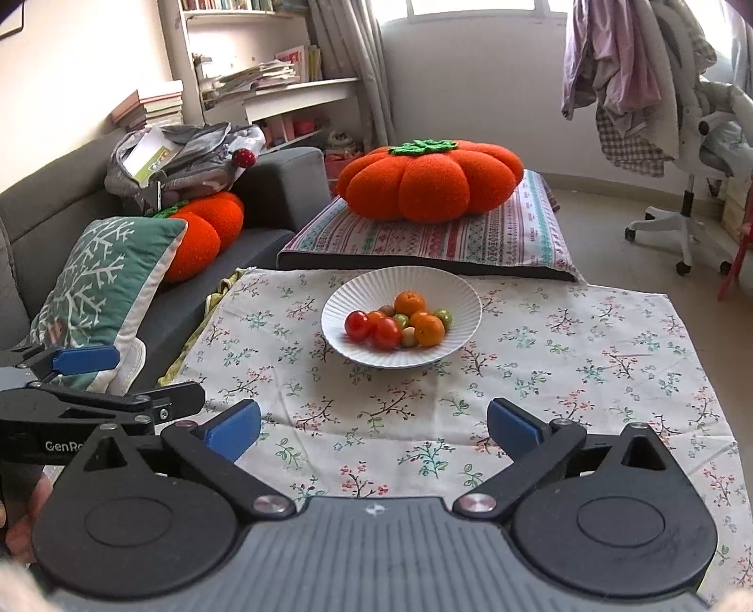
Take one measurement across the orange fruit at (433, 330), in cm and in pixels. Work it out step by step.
Real span: about 3.6 cm
Edge pixels: (415, 329), (444, 332)
Apparent span = sqrt((444 - 415)^2 + (332 - 329)^2) = 29 px
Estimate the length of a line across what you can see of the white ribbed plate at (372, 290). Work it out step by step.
Real span: about 20.8 cm
Edge pixels: (322, 317), (480, 317)
Apparent span = 480 - 322 = 158 px
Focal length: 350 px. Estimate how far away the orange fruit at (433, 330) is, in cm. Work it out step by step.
Depth = focal length * real span / apparent span = 350 * 3.6 / 29 = 43.4 cm
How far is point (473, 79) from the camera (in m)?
1.587
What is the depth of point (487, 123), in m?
1.728
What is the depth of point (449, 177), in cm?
52.3
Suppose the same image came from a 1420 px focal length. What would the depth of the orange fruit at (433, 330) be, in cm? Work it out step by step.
Depth = focal length * real span / apparent span = 1420 * 3.6 / 29 = 176.3 cm
